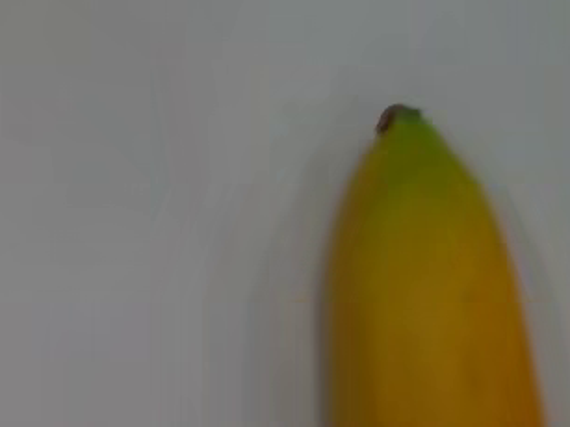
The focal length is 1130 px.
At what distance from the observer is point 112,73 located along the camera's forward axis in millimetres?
246

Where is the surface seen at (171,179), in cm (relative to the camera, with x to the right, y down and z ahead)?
(-2.5, -0.8, 24.8)

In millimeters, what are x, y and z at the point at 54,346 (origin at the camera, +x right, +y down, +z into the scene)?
(-48, 28, 236)

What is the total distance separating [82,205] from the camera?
0.794 ft

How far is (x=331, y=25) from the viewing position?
265mm

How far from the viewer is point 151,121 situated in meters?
0.25

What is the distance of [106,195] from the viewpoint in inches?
9.58

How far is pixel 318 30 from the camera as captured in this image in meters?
0.26

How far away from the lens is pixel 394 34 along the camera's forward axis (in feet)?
0.89

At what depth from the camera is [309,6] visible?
264 millimetres

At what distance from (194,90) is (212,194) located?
2.4cm

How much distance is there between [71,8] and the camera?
246mm

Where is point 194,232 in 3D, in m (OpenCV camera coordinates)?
(-0.020, 0.004, 0.247)
